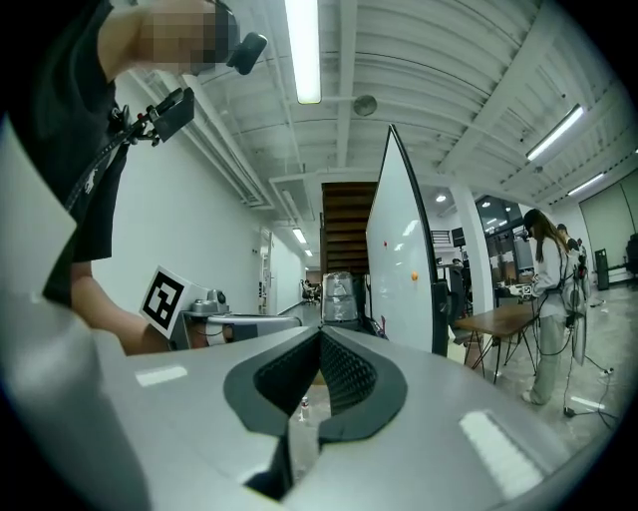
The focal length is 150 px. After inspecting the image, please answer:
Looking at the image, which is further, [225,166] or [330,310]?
[330,310]

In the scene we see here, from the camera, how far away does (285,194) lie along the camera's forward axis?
2.256 metres

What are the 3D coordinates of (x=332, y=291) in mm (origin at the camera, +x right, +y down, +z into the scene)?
(213, 672, 2588)

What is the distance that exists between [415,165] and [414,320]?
243.8 cm

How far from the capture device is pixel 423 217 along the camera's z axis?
0.356m

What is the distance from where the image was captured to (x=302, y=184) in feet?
7.823

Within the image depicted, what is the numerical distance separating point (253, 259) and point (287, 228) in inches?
62.47

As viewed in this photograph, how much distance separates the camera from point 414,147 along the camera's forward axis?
1.579 meters

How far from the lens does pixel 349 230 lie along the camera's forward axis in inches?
113.73

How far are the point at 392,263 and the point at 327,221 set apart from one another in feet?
7.468

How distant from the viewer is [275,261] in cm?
347.9

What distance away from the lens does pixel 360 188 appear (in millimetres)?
2260

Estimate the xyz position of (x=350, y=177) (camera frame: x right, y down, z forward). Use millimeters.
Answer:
(425, -1082, 1974)

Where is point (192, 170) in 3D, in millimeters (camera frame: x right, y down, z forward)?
(-1393, -913, 1227)

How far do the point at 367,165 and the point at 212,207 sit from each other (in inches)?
86.79

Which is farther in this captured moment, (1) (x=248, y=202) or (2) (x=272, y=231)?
(2) (x=272, y=231)

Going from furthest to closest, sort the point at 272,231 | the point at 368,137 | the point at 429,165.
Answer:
the point at 272,231
the point at 429,165
the point at 368,137

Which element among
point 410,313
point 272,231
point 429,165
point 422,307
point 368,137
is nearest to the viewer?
point 422,307

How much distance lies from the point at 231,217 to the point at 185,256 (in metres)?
0.970

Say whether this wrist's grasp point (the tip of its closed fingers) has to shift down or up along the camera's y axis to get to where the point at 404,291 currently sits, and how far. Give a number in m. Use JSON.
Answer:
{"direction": "down", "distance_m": 0.095}

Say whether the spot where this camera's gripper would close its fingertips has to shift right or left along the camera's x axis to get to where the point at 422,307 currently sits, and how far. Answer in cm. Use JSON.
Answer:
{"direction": "right", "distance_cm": 30.1}

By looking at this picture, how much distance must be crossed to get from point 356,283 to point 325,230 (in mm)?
1208

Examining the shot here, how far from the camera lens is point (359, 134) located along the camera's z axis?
1.491 m

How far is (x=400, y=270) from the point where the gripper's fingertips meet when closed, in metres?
0.568

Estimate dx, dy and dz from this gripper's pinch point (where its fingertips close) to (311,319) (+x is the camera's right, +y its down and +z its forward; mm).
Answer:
(-205, 1542, 3342)

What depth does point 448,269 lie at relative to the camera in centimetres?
199.6

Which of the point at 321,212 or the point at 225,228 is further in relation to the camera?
the point at 321,212
